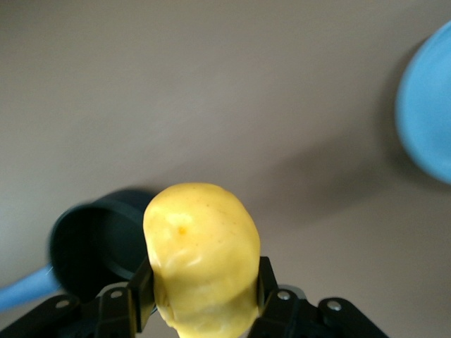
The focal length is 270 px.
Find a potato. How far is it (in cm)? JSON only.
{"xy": [202, 260], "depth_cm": 12.2}
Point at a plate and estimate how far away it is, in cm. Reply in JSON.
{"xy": [424, 126], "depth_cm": 31.4}
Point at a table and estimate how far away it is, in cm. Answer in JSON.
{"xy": [212, 92], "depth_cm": 36.1}
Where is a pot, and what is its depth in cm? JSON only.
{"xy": [99, 248], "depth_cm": 42.1}
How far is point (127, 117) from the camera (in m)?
0.388
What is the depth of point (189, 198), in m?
0.132
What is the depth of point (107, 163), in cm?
40.9
